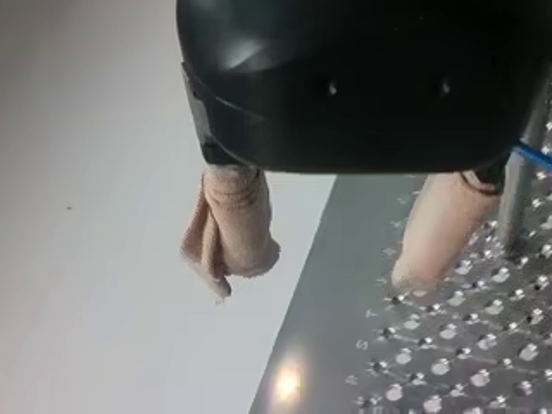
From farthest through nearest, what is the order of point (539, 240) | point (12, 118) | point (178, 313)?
point (12, 118) > point (178, 313) > point (539, 240)

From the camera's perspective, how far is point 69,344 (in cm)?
104.9

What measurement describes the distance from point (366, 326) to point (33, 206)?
1.167 metres

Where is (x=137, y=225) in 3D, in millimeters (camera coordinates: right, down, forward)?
(-300, 40, 1160)

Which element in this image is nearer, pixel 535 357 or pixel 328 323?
pixel 535 357

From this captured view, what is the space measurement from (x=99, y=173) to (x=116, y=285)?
0.315m

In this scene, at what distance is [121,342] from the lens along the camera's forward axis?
3.344ft

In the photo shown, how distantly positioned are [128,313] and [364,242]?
0.829 m

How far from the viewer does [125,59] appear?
148.4 cm

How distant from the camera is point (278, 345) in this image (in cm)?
29.8

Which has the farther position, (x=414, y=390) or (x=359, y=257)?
(x=359, y=257)

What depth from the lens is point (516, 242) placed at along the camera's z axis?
0.939 feet

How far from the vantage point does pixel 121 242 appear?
114.8 cm

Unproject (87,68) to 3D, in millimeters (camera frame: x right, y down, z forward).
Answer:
(-519, -382, 1503)

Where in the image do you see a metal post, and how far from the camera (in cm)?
(516,207), 25.3 cm

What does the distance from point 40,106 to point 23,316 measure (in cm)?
61.8

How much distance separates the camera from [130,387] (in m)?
0.965

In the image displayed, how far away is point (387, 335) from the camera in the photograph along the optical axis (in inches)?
11.20
